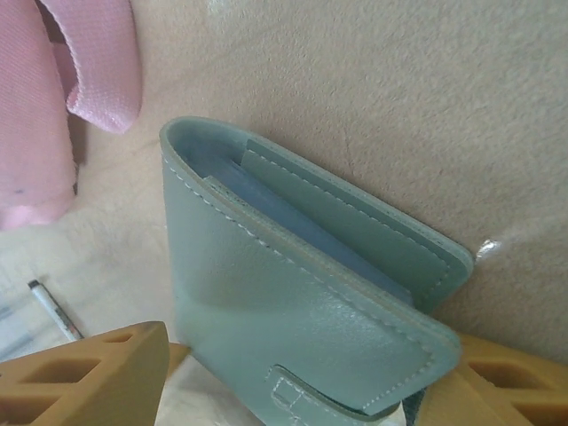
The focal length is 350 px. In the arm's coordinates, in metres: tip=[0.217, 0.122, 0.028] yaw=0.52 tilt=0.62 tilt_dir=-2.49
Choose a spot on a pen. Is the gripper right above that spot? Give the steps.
Pen: pixel (38, 288)
Spot straight below the gripper: (284, 336)
Error right in the picture ≈ -0.322 m
Error up in the picture ≈ -0.173 m, after correcting for the viewing angle (in raw pixels, the point is above the landing spot)
Picture right, in the arm's axes = (cos(yaw), sin(yaw)) = (cos(0.52), sin(0.52)) = (0.868, 0.497)
Picture up, in the arm's axes = (-sin(yaw), cos(yaw)) = (-0.497, 0.868)
Move = error right × picture right + error up × picture up = -0.322 × (0.868, 0.497) + (-0.173) × (-0.497, 0.868) = (-0.194, -0.310) m
New position = tip + move = (0.217, 0.122) + (-0.194, -0.310) = (0.023, -0.188) m
Length of the move = √((-0.194)² + (-0.310)²) = 0.366 m
Lined up (within 0.02 m)? 0.366 ≥ 0.02, so no
